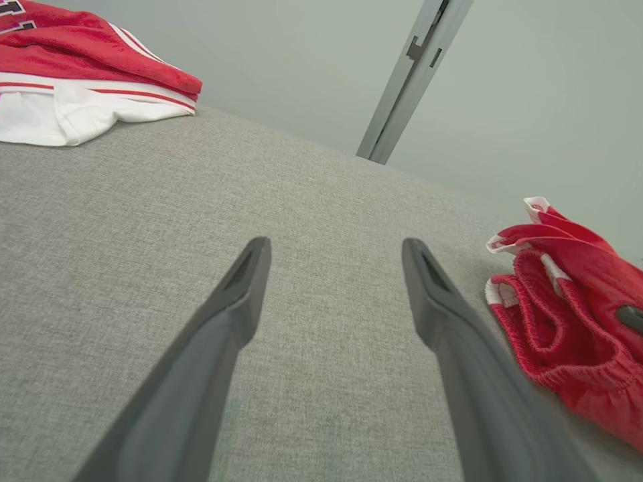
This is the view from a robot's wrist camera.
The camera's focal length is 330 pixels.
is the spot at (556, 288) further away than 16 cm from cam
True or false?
true
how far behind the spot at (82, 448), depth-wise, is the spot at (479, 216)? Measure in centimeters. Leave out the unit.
27.2
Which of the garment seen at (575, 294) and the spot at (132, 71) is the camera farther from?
spot at (132, 71)
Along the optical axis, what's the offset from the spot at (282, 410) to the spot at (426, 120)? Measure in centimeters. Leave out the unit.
52.3
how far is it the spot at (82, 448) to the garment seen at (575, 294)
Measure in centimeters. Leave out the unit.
27.9
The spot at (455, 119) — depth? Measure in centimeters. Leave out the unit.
68.3
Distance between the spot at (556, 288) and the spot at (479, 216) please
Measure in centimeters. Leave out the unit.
19.2
